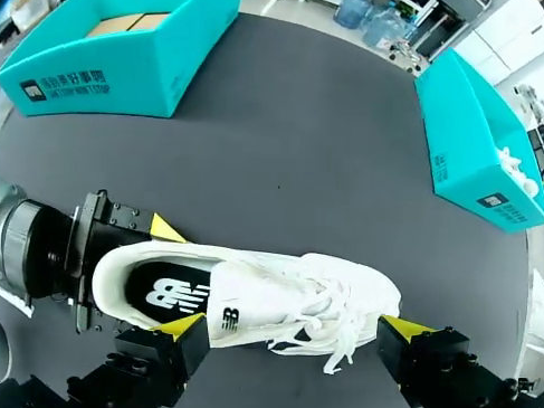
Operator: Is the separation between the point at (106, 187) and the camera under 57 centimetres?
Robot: Yes
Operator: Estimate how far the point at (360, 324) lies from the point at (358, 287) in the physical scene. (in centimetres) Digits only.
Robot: 3.5
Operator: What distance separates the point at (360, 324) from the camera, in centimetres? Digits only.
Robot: 17.9
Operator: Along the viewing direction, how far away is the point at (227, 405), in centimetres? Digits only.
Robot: 18.8
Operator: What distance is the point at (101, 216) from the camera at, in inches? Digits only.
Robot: 6.7
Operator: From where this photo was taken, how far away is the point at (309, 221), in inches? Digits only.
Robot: 10.7
